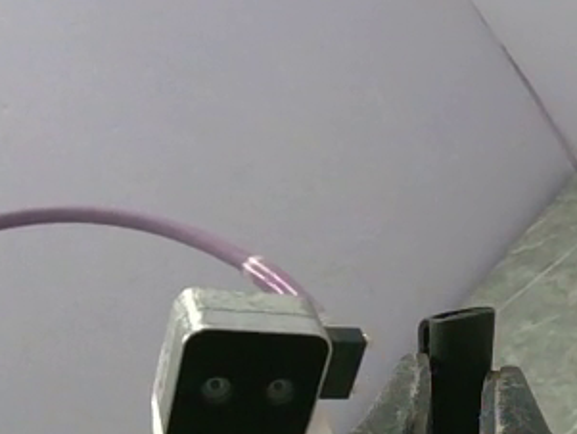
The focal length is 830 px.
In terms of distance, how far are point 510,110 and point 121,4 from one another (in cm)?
41.3

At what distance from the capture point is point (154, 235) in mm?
775

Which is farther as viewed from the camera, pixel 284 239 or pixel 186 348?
pixel 284 239

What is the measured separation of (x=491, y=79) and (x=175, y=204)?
0.371 metres

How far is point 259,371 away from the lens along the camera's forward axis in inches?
9.50

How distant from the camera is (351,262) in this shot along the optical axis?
0.844 m

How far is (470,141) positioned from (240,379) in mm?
702

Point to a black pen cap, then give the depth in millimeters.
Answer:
(455, 373), 140 millimeters

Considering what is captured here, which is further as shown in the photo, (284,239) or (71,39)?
(284,239)

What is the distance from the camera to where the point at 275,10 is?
0.822m

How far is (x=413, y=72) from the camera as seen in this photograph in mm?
874

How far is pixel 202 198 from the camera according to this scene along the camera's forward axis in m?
0.791

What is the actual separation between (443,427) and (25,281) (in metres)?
0.639

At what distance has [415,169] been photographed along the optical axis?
87.4 cm

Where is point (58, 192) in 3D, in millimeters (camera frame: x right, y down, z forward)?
(-179, -17, 748)

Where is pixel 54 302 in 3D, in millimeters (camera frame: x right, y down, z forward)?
(-184, 72, 744)

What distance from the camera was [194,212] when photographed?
0.789 m
